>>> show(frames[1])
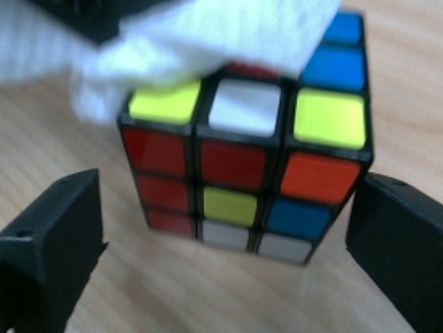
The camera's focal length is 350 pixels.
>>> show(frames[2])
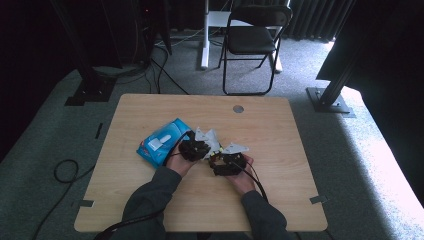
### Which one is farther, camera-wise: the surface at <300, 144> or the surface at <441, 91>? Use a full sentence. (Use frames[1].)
Of the surface at <300, 144> and the surface at <441, 91>, the more remote from the camera is the surface at <441, 91>.

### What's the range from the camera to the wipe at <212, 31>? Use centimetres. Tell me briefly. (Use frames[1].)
The depth of the wipe at <212, 31> is 6.8 cm.

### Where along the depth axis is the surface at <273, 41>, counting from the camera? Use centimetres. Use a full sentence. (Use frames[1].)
The camera is separated from the surface at <273, 41> by 6.4 cm.

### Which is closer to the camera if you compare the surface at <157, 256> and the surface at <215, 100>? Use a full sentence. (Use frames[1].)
In the depth comparison of the surface at <157, 256> and the surface at <215, 100>, the closer one is the surface at <215, 100>.

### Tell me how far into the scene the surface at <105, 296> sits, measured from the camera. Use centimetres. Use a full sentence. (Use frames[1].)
The range from the camera to the surface at <105, 296> is 10.7 cm.

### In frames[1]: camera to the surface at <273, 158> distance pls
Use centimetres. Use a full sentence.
Along the camera's viewing axis, the surface at <273, 158> is 7.0 cm out.

